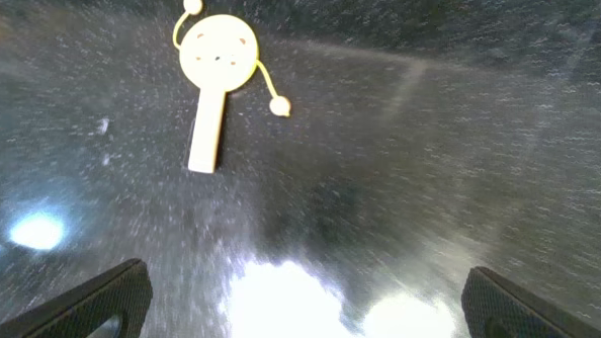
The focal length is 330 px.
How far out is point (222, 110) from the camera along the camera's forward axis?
198 millimetres

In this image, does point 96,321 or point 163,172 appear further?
point 163,172

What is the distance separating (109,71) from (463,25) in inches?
8.97

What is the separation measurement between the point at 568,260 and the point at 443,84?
12.3cm

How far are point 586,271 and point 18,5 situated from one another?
39.6cm

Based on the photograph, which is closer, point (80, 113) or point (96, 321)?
point (96, 321)

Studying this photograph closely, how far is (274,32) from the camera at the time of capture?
0.21 m

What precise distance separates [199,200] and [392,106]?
131mm

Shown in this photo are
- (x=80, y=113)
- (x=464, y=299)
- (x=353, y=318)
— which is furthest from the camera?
(x=80, y=113)

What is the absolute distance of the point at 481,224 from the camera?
0.19m

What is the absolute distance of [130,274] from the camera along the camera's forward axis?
0.09 m

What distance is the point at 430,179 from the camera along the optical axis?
0.20 m

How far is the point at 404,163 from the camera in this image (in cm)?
19.7

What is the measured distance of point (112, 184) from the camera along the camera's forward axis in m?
0.21

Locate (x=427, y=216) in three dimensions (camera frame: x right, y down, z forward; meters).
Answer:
(0.075, 0.028, 0.193)

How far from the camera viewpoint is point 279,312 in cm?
19.6

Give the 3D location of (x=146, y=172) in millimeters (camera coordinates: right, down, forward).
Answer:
(-97, 2, 211)

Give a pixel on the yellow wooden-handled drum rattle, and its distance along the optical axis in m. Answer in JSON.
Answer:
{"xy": [212, 87], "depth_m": 0.196}
